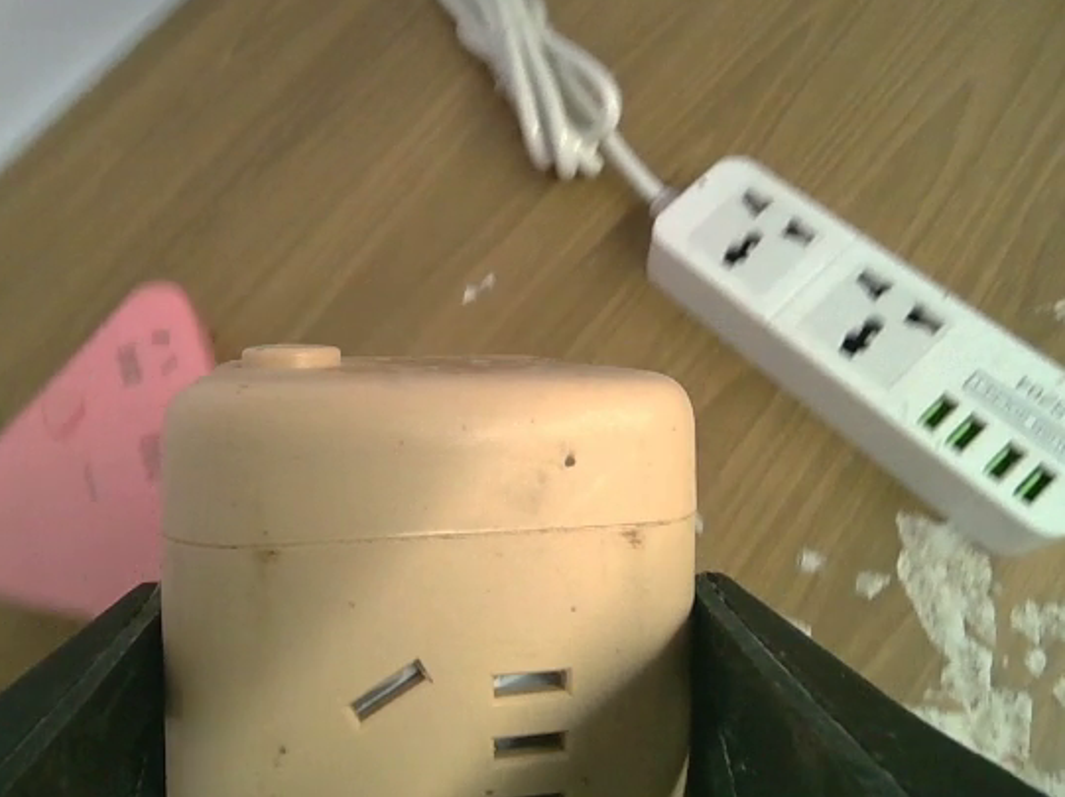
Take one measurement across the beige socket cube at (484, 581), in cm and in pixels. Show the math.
Physical span ≈ 5.5 cm
Edges: (162, 581), (693, 581)
Apparent span = 693 − 162 = 531 px
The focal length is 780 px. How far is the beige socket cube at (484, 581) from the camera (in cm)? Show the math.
Depth = focal length × physical span / apparent span = 780 × 5.5 / 531 = 8.1 cm
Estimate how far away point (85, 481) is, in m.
0.278
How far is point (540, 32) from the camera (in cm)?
33.4
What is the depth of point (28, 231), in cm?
38.9
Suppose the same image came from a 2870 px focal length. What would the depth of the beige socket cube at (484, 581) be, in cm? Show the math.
Depth = focal length × physical span / apparent span = 2870 × 5.5 / 531 = 29.7 cm
